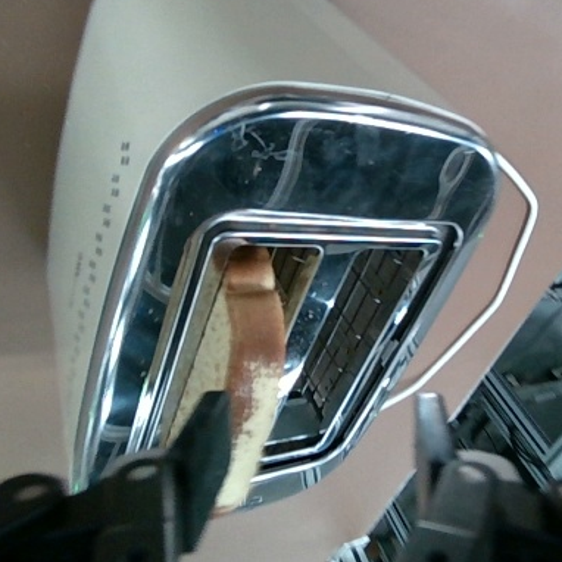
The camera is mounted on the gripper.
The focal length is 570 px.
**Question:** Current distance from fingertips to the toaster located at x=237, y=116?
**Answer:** 9.3 cm.

